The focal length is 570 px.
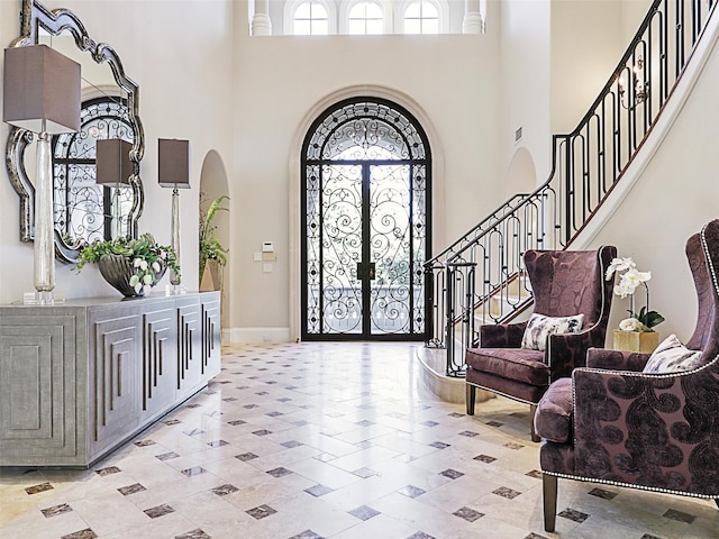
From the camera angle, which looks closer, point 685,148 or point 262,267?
point 685,148

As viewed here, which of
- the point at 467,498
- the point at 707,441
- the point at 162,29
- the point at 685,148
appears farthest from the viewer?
the point at 162,29

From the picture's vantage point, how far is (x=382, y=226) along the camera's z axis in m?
8.43

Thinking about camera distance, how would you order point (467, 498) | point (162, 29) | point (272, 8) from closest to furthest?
point (467, 498), point (162, 29), point (272, 8)

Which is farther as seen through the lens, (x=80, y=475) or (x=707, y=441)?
(x=80, y=475)

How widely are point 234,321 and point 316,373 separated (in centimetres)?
289

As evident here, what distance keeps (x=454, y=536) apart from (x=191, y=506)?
3.83ft

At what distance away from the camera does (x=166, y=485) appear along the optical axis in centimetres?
281

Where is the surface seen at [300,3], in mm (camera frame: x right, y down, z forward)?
(-962, -4335, 9312)

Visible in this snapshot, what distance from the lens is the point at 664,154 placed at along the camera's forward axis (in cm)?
379

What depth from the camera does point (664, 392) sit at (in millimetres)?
2170

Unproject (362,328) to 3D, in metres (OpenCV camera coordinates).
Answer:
(0.04, 0.87, 8.38)

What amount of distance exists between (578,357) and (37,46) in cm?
353

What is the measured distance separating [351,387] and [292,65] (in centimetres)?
530

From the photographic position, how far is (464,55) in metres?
8.34

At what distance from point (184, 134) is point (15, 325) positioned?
12.7 feet

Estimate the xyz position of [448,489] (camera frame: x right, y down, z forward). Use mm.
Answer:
(435, 1069, 2777)

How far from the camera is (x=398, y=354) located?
7.12 meters

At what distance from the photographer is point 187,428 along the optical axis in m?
3.83

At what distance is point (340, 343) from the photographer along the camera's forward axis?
26.8 ft

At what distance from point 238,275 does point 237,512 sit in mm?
6110

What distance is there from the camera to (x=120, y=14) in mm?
4660
